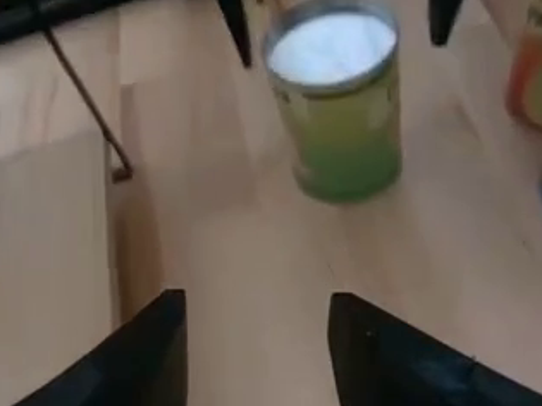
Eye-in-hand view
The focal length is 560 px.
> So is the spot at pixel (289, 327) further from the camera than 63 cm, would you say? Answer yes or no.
No.
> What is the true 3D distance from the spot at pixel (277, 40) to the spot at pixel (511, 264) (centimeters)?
~16.4 cm
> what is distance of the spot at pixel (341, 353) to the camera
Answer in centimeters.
Approximately 9.9 cm.
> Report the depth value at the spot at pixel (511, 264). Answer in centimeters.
Estimated at 29.6 cm.
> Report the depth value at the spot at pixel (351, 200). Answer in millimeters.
Roughly 336 mm from the viewpoint.
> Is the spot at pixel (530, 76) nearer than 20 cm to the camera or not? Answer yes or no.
No.
